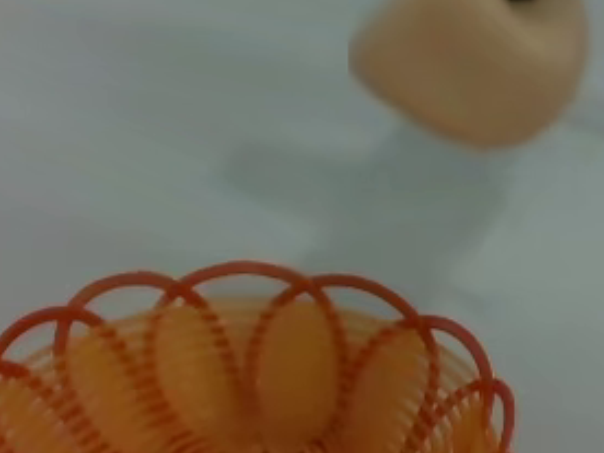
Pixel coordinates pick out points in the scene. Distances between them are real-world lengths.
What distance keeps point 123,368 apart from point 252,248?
0.402 feet

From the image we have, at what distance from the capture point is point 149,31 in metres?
0.63

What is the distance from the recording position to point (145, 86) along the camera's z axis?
56.8 cm

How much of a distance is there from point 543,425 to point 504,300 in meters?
0.07

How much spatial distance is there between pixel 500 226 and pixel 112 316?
16.0 centimetres

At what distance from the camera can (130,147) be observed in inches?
20.24

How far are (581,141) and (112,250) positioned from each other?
0.760ft

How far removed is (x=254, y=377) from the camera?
1.176 ft

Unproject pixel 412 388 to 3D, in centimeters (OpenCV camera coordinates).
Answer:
(3.0, 4.3, 35.6)

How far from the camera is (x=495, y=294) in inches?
17.69

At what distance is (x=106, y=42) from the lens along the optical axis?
0.61 meters

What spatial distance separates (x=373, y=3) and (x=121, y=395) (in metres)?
0.41

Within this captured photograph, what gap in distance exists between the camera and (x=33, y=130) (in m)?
0.52

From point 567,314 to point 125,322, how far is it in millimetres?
167

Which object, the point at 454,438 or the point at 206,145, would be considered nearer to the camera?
the point at 454,438

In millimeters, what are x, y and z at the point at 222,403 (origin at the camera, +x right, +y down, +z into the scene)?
(-21, 47, 352)

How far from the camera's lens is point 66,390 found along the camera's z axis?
12.91 inches

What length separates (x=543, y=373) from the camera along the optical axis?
0.41 meters

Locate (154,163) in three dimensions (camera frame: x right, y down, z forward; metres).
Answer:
(-0.056, -0.024, 0.505)
